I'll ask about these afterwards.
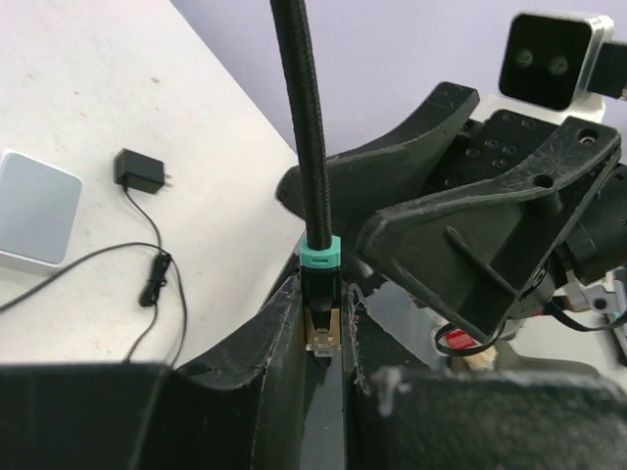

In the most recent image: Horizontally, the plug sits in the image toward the left.
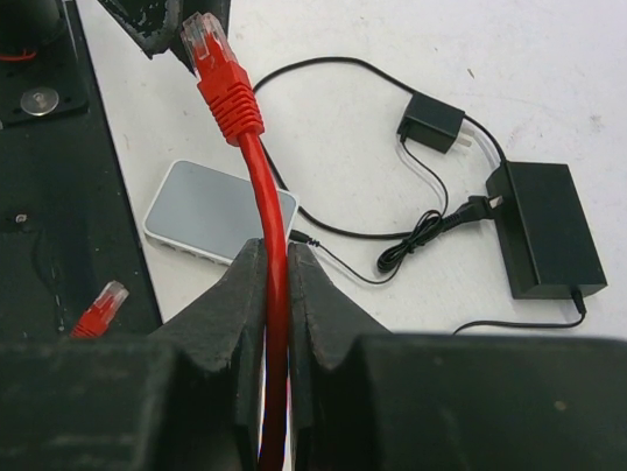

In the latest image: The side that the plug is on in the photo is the right.
